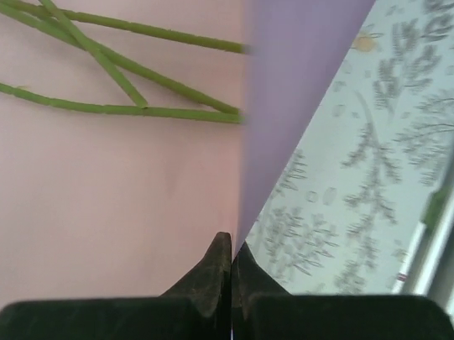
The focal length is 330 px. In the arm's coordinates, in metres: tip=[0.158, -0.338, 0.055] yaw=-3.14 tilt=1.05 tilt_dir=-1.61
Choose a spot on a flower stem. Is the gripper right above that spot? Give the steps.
Flower stem: pixel (86, 44)
Going straight down, the gripper lands at: (226, 246)
Error right in the image ≈ -0.084 m
Error up in the image ≈ 0.116 m
Image right, in the arm's axes = (cos(yaw), sin(yaw)) = (cos(-3.14), sin(-3.14)) = (-1.000, -0.002)
Image up, in the arm's axes = (-sin(yaw), cos(yaw)) = (0.002, -1.000)
Move = error right × image right + error up × image up = -0.084 × (-1.000, -0.002) + 0.116 × (0.002, -1.000) = (0.084, -0.116) m
Target = tip + move = (0.158, -0.338) + (0.084, -0.116) = (0.242, -0.454) m
Length of the move = √(0.084² + (-0.116)²) = 0.143 m
Lined up (within 0.02 m)? 0.143 ≥ 0.02, so no
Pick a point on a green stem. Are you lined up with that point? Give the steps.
Green stem: pixel (86, 107)
Going straight down, the gripper lands at: (226, 246)
Error right in the image ≈ -0.086 m
Error up in the image ≈ 0.082 m
Image right, in the arm's axes = (cos(yaw), sin(yaw)) = (cos(-3.14), sin(-3.14)) = (-1.000, -0.002)
Image up, in the arm's axes = (-sin(yaw), cos(yaw)) = (0.002, -1.000)
Move = error right × image right + error up × image up = -0.086 × (-1.000, -0.002) + 0.082 × (0.002, -1.000) = (0.086, -0.082) m
Target = tip + move = (0.158, -0.338) + (0.086, -0.082) = (0.244, -0.420) m
Length of the move = √(0.086² + (-0.082)²) = 0.119 m
Lined up (within 0.02 m)? 0.119 ≥ 0.02, so no
